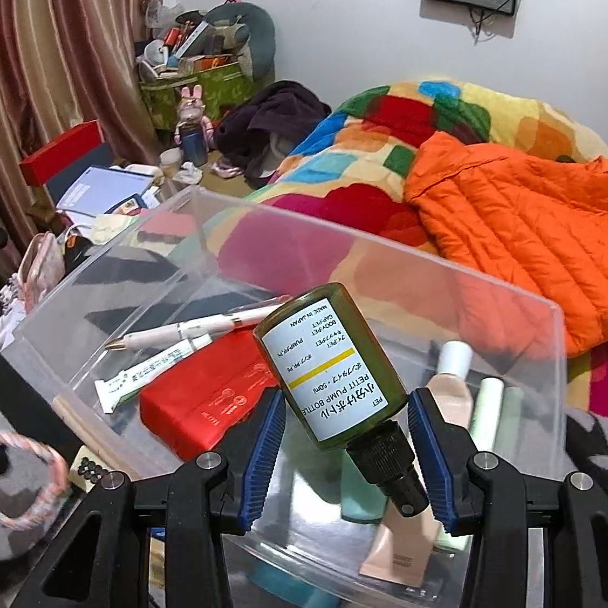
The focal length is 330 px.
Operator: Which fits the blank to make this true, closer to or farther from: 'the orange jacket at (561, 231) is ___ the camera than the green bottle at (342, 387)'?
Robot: farther from
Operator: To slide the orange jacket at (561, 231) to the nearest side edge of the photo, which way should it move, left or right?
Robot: right
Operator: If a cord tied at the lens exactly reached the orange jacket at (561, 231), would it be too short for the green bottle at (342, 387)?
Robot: no
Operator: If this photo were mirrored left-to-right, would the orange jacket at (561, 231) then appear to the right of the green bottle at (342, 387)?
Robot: no
